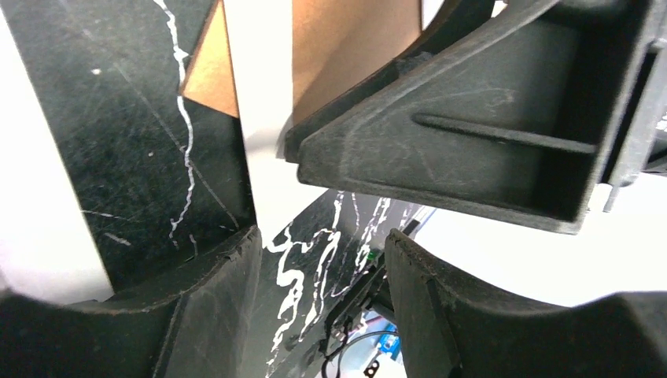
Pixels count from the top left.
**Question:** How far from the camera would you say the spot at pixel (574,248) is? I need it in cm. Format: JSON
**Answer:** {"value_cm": 53.6}

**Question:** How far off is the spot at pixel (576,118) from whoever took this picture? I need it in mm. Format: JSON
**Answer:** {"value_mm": 94}

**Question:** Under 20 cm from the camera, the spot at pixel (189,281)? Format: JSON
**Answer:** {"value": true}

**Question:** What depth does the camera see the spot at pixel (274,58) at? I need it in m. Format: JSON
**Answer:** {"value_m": 0.113}

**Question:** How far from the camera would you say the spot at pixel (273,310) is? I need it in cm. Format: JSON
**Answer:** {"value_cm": 21.0}

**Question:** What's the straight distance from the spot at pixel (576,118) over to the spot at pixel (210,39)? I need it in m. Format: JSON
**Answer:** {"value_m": 0.103}

